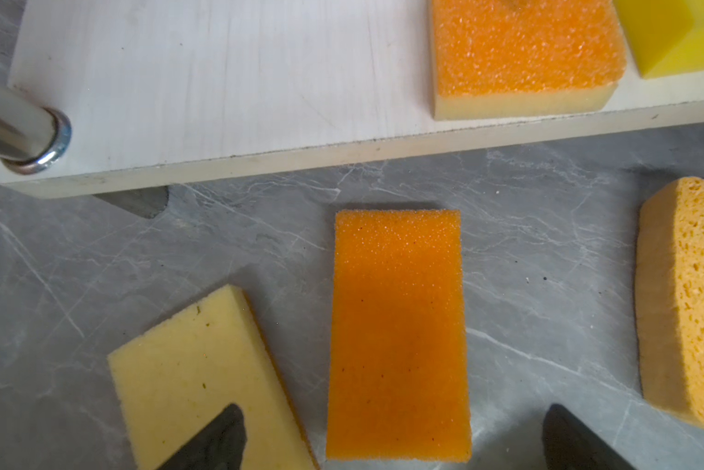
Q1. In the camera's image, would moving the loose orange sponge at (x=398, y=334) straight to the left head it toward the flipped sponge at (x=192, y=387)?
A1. yes

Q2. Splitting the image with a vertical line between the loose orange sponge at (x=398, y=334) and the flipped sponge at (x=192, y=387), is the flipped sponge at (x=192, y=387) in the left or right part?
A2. left

